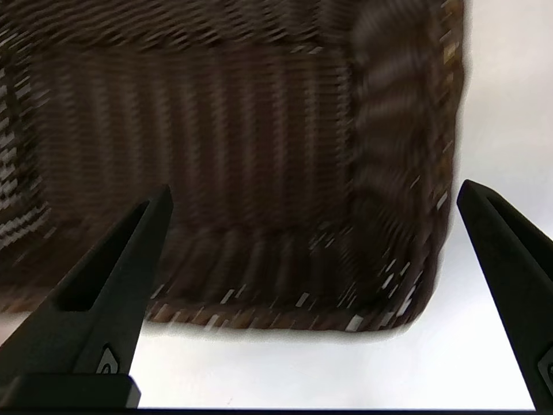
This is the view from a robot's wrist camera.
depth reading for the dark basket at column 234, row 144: 29 cm.
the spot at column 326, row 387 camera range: 32 cm.
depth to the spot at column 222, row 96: 28 cm.
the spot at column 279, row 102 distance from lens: 28 cm.
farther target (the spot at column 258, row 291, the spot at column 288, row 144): The spot at column 288, row 144.
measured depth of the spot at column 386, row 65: 23 cm.
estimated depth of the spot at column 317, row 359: 32 cm.
